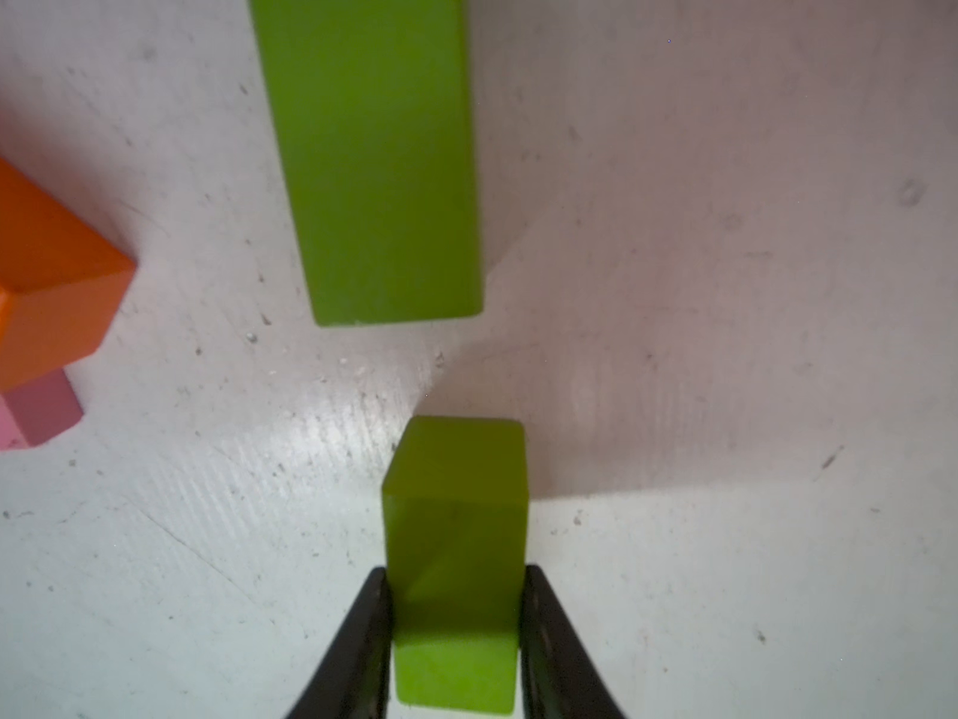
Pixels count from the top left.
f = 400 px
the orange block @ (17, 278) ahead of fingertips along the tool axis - 0.010 m
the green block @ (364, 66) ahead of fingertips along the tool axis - 0.005 m
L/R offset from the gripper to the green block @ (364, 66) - 0.014 m to the left
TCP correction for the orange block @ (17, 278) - 0.084 m to the left; 0.067 m up
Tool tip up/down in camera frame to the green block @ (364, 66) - up
